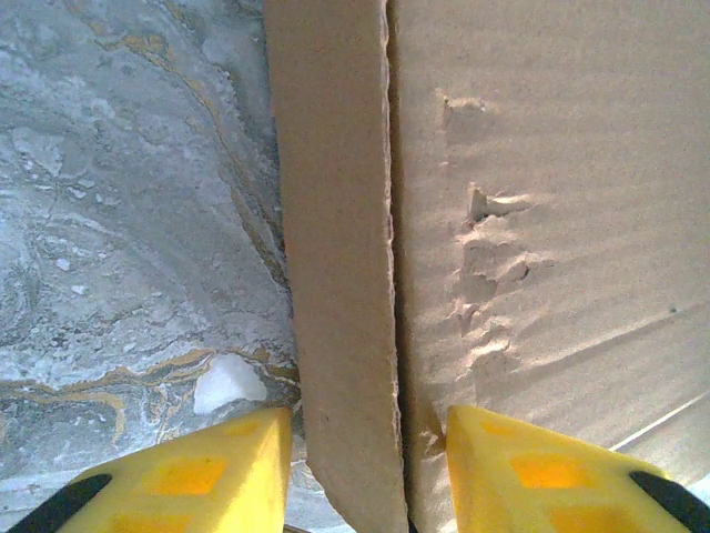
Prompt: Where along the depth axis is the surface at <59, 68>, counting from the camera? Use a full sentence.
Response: In camera coordinates, the surface at <59, 68> has a depth of 9.4 centimetres.

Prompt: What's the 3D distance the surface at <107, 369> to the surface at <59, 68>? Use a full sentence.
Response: The vector from the surface at <107, 369> to the surface at <59, 68> has a length of 7.2 centimetres.

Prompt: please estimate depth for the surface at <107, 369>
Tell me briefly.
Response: The depth of the surface at <107, 369> is 11.1 centimetres.

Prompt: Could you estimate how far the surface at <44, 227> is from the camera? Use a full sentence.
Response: In this image, the depth of the surface at <44, 227> is roughly 9.9 centimetres.

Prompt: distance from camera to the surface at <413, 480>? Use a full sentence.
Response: The surface at <413, 480> lies at roughly 9.9 centimetres from the camera.

